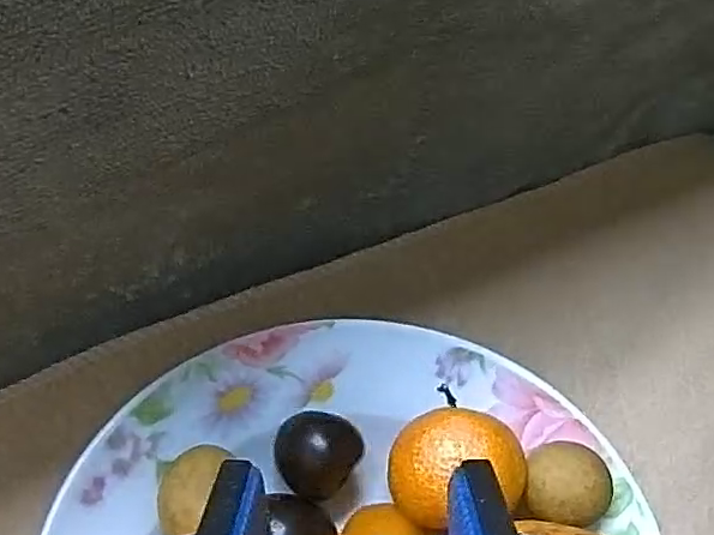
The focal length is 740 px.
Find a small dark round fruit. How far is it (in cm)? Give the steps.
Location: (313, 450)
Edges: (290, 487), (338, 416)
Span in pixels = √((338 - 290)² + (487 - 416)²) = 86 px
Actual span ≈ 2.1 cm
Depth = focal length × actual span / span in pixels = 740 × 2.1 / 86 = 18.1 cm
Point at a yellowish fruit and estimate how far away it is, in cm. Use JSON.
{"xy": [567, 482], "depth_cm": 17.1}
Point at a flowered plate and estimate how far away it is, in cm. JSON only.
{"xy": [367, 368], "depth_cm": 19.2}
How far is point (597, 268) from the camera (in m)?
0.267
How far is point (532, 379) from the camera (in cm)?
19.4
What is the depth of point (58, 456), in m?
0.182
